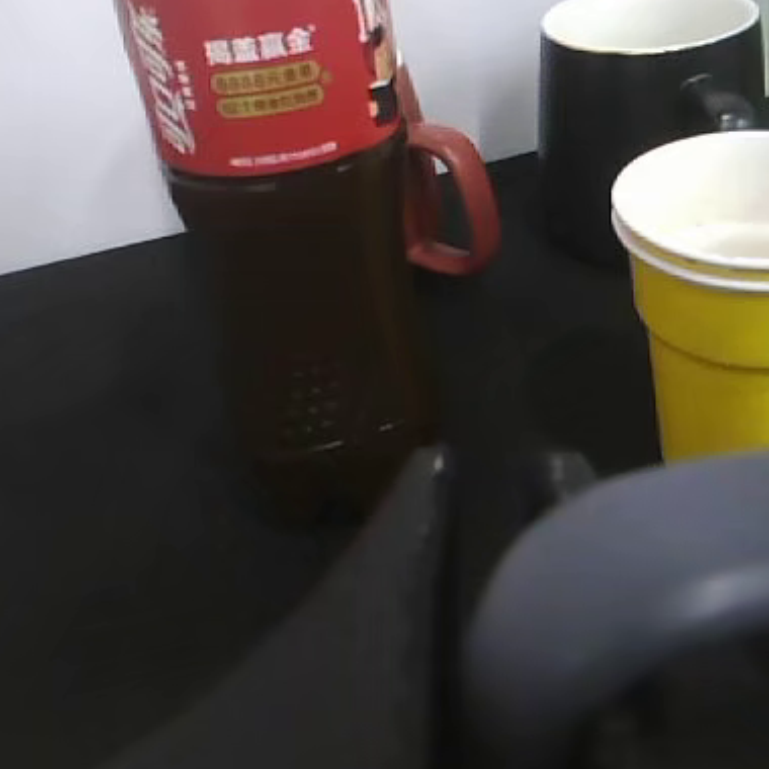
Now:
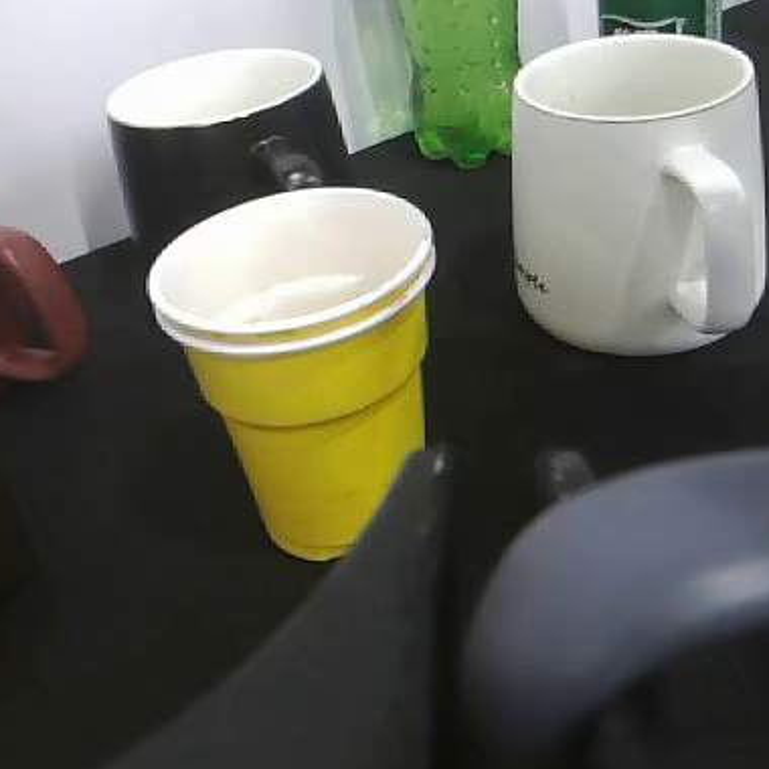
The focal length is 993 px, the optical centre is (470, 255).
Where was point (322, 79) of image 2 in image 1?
[758, 23]
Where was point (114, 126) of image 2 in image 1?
[545, 43]
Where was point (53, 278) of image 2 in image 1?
[481, 181]
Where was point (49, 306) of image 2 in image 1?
[474, 208]
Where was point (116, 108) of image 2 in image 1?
[551, 26]
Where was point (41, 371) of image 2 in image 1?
[452, 267]
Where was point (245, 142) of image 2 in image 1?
[676, 76]
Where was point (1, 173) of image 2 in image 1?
[419, 77]
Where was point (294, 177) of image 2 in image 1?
[725, 117]
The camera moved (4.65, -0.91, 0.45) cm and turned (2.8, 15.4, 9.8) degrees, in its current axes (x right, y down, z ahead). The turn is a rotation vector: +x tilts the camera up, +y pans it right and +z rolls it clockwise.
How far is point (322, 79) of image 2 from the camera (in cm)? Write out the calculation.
Same point in image 1: (758, 23)
Lens distortion: small
With the camera's turn undone = (758, 23) rotated by (-2.8, -15.4, -9.8) degrees = (446, 60)
Disparity in x = 446 − 322 = 124 px
Pixels from centre = 446 − 470 = -24 px
Depth = (focal length × move right − pixels from centre × move ahead) ÷ disparity = (993 × 4.65 − (-24) × 0.45) ÷ 124 = (4617.45 − (-10.8)) ÷ 124 = 4628.25 ÷ 124 = 37.3 cm
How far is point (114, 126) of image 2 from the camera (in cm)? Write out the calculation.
Same point in image 1: (545, 43)
Lens distortion: small
With the camera's turn undone = (545, 43) rotated by (-2.8, -15.4, -9.8) degrees = (243, 103)
Disparity in x = 243 − 114 = 129 px
Pixels from centre = 243 − 470 = -227 px
Depth = (focal length × move right − pixels from centre × move ahead) ÷ disparity = (993 × 4.65 − (-227) × 0.45) ÷ 129 = (4617.45 − (-102.15)) ÷ 129 = 4719.6 ÷ 129 = 36.6 cm
